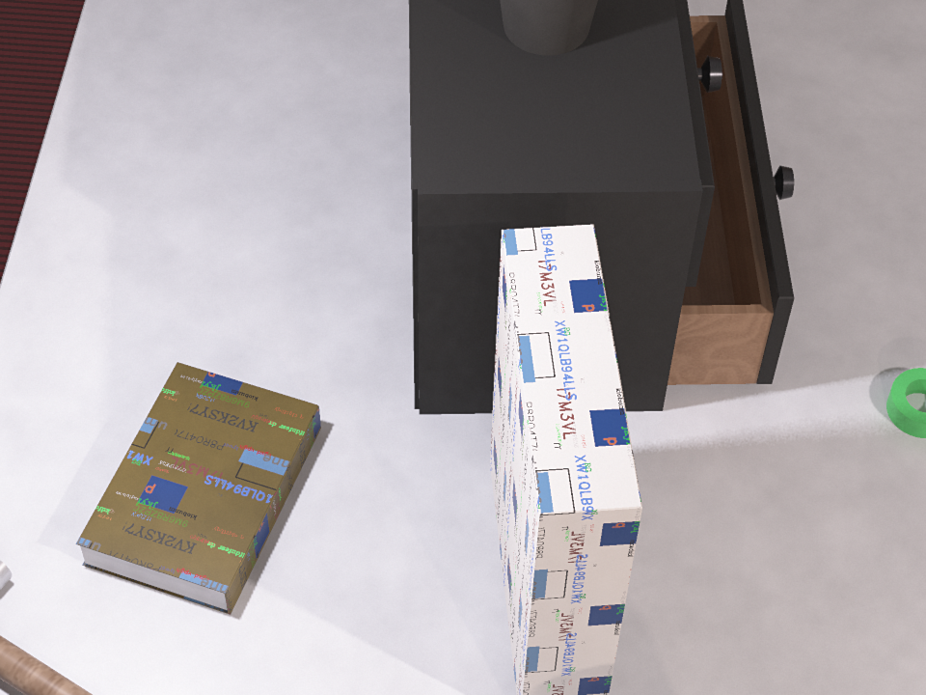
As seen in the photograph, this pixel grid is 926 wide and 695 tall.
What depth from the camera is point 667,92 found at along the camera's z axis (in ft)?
4.177

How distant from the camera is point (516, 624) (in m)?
1.244

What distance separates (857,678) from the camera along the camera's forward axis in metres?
1.291

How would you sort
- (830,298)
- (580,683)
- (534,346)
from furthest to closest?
(830,298) > (580,683) > (534,346)

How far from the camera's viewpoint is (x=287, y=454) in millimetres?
1359

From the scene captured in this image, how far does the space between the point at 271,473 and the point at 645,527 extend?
281 millimetres

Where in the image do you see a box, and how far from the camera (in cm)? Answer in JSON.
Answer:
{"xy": [560, 463], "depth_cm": 106.5}

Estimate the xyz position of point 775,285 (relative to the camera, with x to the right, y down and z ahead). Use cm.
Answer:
(23.0, -4.6, 135.1)

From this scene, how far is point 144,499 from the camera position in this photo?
133.4 centimetres

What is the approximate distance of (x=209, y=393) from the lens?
139.1 cm

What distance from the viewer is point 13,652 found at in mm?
1266

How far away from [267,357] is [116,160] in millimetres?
253

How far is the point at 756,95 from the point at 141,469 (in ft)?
1.858

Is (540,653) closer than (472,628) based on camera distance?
Yes

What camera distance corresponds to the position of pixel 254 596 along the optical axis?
1.323 m

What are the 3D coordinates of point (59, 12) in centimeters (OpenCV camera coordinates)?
(-66.1, -54.9, 299.4)

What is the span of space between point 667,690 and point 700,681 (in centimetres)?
2.5

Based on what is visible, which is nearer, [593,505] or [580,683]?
[593,505]
